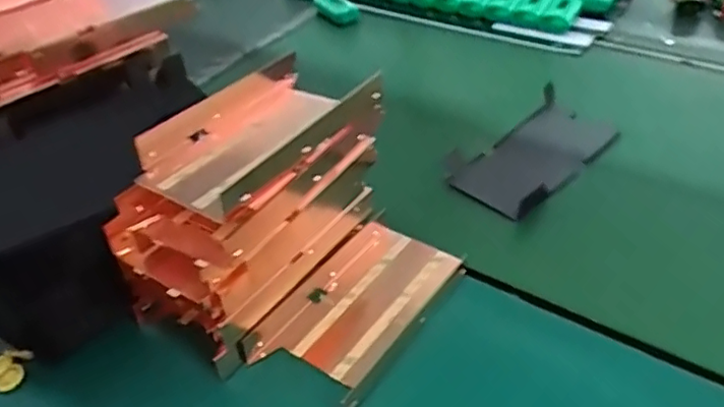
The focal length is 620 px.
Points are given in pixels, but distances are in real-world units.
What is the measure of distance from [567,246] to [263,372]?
0.962 ft

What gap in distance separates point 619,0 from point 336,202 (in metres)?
0.54

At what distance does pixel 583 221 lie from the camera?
0.56 metres

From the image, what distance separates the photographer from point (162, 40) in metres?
0.49

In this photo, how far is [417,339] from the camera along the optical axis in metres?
0.42

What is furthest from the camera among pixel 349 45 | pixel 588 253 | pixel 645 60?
pixel 349 45

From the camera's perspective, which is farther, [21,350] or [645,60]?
[645,60]

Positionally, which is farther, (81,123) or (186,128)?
(81,123)

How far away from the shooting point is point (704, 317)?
59.2 centimetres

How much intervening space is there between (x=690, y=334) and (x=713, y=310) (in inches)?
1.26

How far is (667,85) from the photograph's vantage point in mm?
658

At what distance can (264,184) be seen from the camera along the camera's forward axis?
36.8cm

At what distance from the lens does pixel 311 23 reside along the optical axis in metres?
0.79

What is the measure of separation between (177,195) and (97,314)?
11.4 cm

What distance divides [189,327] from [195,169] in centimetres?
13.2

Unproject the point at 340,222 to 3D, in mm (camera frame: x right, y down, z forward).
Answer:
(-17, 14, 467)

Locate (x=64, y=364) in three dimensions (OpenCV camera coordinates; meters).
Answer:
(-0.208, 0.113, 0.431)

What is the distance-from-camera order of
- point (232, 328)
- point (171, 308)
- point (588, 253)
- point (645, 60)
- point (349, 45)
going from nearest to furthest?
point (232, 328) < point (171, 308) < point (588, 253) < point (645, 60) < point (349, 45)

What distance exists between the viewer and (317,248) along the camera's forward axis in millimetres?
451

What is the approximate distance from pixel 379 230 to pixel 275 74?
0.499ft

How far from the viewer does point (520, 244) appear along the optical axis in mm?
525

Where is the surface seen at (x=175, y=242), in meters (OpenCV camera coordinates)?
(-0.115, 0.024, 0.381)

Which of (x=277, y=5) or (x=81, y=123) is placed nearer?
(x=81, y=123)
